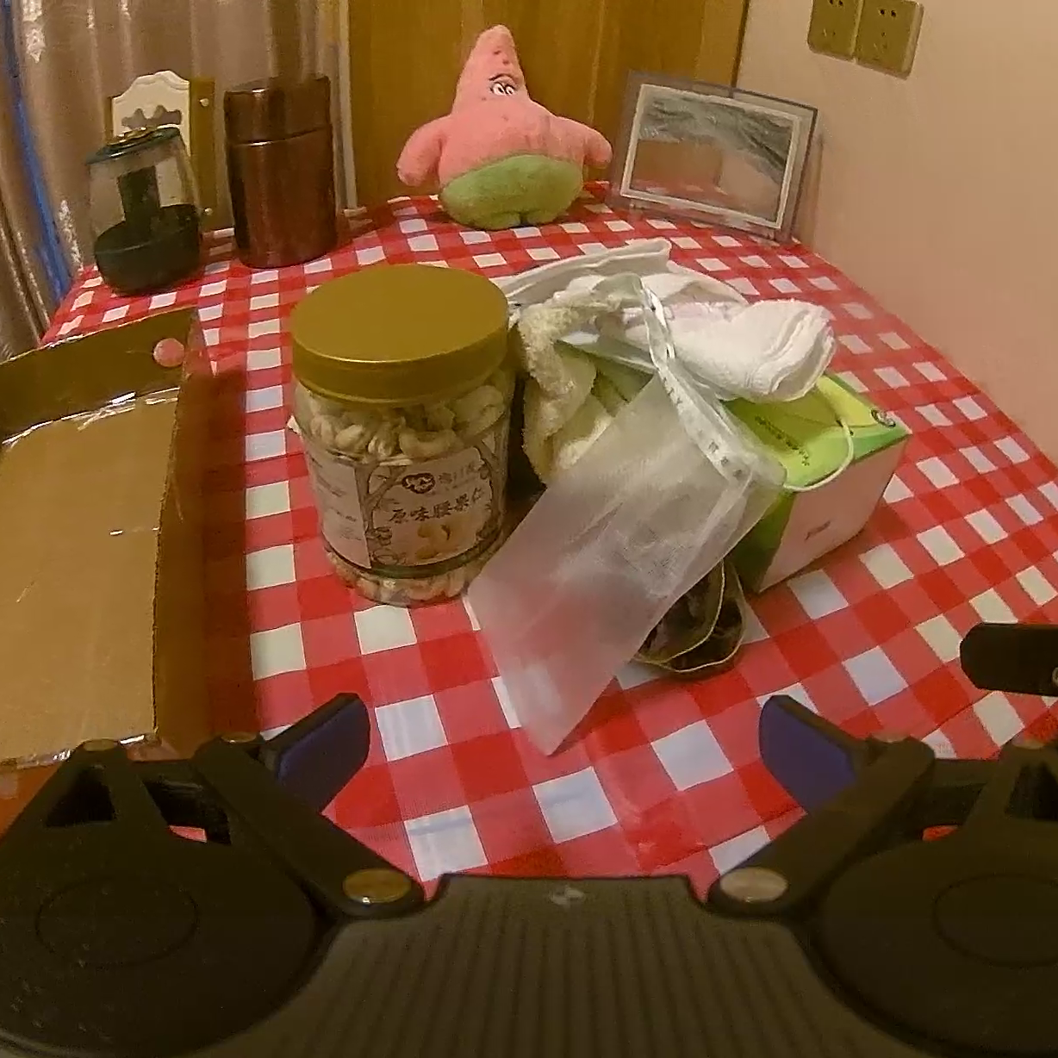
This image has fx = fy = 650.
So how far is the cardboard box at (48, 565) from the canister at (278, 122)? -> 17.8 inches.
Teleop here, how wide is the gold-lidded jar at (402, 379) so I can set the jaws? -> 3.5 inches.
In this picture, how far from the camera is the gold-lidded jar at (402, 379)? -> 9.0 inches.
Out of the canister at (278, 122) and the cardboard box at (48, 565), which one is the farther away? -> The canister.
